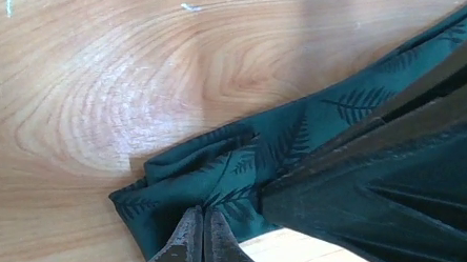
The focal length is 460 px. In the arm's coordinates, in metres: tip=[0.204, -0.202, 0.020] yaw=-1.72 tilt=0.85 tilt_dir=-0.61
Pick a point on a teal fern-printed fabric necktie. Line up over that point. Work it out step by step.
Teal fern-printed fabric necktie: at (210, 173)
Spot straight below the gripper: (185, 209)
Gap right in the image ≈ 0.006 m
Gap up in the image ≈ 0.014 m
Image right, in the arm's axes = (cos(yaw), sin(yaw)) = (cos(-1.72), sin(-1.72)) = (-0.149, -0.989)
Image up, in the arm's axes = (-sin(yaw), cos(yaw)) = (0.989, -0.149)
Move = gap right · image right + gap up · image up = 0.006 · (-0.149, -0.989) + 0.014 · (0.989, -0.149) = (0.013, -0.008) m
New position = tip + move = (0.204, -0.202) + (0.013, -0.008) = (0.217, -0.210) m
Length of the move = √(0.013² + (-0.008)²) = 0.015 m
Lined up before moving (within 0.02 m)? 0.015 < 0.02, so yes
